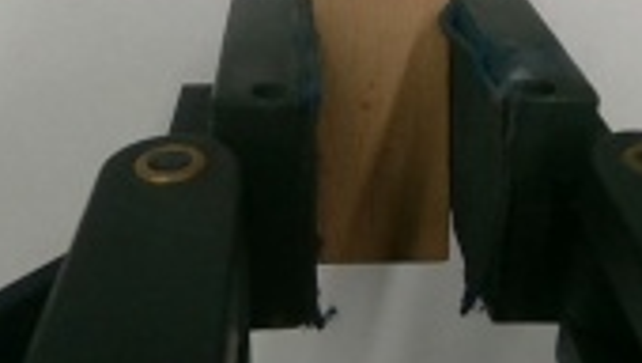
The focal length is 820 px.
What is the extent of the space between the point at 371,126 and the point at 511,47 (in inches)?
0.85

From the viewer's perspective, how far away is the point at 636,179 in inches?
2.96

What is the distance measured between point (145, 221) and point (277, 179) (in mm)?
16

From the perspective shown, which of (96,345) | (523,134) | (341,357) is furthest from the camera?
(341,357)

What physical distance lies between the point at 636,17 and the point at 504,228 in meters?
0.06

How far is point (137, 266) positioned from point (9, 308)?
0.01 meters

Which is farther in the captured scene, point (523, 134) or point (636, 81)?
point (636, 81)

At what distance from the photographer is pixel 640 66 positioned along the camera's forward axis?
128 millimetres

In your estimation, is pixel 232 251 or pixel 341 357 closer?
pixel 232 251

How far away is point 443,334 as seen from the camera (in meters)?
0.13

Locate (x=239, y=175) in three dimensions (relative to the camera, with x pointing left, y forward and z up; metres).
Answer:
(0.008, 0.077, 0.001)

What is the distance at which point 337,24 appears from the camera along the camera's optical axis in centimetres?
10.0

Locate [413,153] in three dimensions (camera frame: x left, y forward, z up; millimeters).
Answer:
(-11, 101, 4)

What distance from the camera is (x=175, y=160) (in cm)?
7.9

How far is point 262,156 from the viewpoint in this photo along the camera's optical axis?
81mm

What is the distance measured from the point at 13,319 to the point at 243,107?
0.091 ft

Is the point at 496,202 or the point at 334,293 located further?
the point at 334,293

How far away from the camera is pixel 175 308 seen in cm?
6.1

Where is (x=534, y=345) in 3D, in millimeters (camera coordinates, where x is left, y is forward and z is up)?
(-32, 127, -25)

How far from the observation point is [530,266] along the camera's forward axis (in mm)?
86

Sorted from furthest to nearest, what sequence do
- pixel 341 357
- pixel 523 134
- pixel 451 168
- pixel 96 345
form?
pixel 341 357, pixel 451 168, pixel 523 134, pixel 96 345

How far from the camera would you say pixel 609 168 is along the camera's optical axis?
0.08 meters
